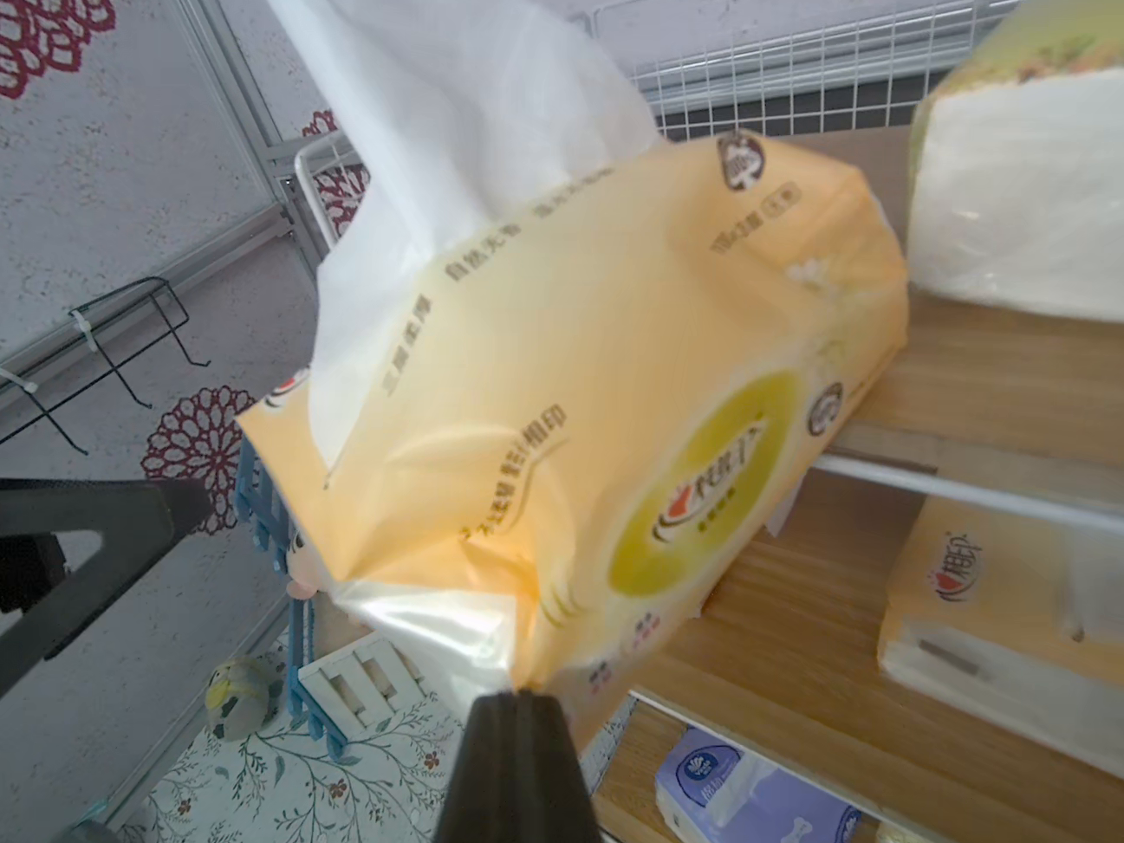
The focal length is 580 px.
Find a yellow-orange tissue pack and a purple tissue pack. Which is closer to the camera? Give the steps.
Yellow-orange tissue pack: at (496, 471), depth ≈ 10.1 cm
Purple tissue pack: at (767, 829), depth ≈ 37.2 cm
Compare the depths: 10.1 < 37.2
Closer: yellow-orange tissue pack
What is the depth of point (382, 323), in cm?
11.6
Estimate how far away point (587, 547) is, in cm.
9.6
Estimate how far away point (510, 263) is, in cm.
10.5
